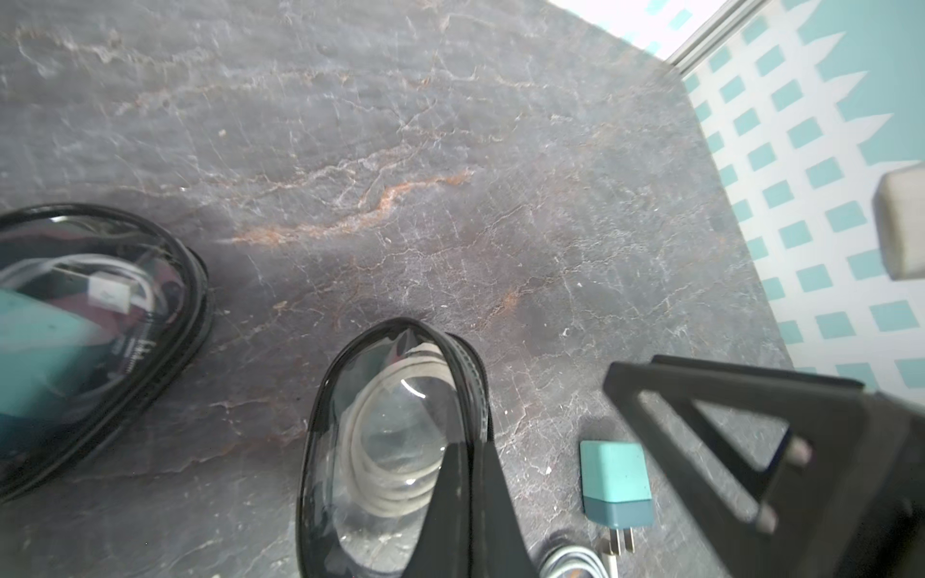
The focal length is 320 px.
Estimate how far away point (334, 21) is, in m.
0.253
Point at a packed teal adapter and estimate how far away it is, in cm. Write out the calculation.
Position in the image: (614, 478)
Endpoints: (582, 486), (649, 482)
Apparent size = √((649 - 582)² + (486 - 482)²) = 67 px
Physical size ≈ 4.5 cm
Depth = focal length × physical size / apparent size = 320 × 4.5 / 67 = 21.5 cm
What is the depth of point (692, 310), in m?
0.354
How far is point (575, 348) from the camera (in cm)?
26.3
